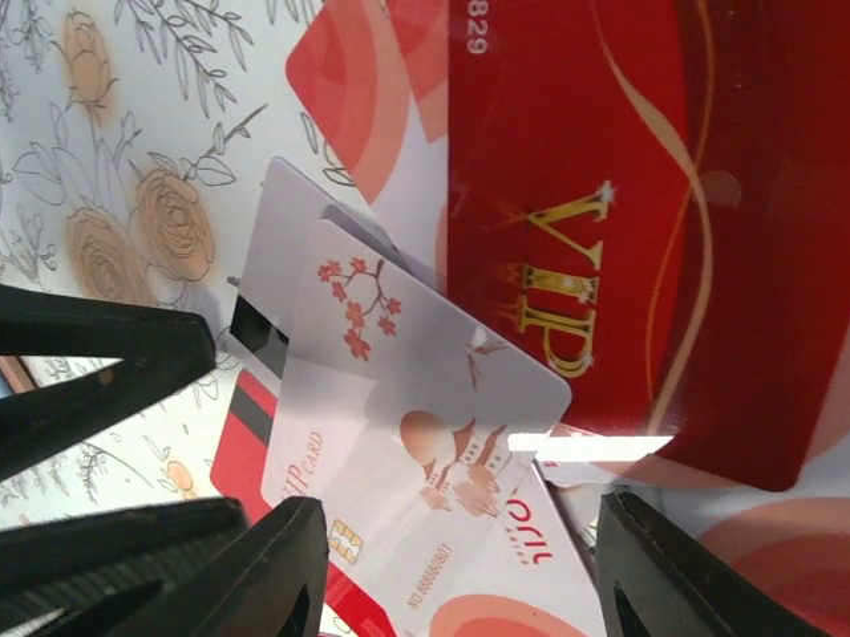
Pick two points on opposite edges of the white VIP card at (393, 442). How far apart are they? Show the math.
True size ≈ 5.6 cm
Endpoints: (286, 370), (499, 515)
Size in the image = sqrt((499 - 286)^2 + (515 - 370)^2) = 258 px
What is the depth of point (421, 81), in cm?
8.3
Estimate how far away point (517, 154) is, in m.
0.079
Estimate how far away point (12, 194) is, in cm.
16.8
